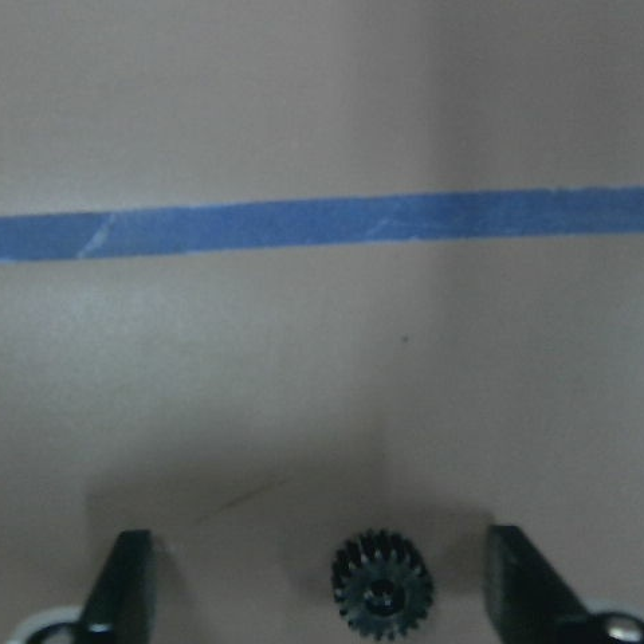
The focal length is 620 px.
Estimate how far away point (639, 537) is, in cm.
15.2
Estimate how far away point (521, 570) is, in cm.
12.6
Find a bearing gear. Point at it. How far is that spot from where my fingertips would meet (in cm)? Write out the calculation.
Where the fingertips would meet: at (316, 547), depth ≈ 16.0 cm
Bearing gear: at (383, 586), depth ≈ 14.8 cm
Forward = object depth - fingertip depth = 14.8 - 16.0 = -1.2 cm
Right of the fingertips ≈ 1.5 cm
Down from the fingertips ≈ 0.5 cm
Distance = sqrt(forward^2 + right^2 + down^2) = sqrt((-1.2)^2 + 1.5^2 + 0.5^2) = 2.0 cm
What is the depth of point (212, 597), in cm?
15.1
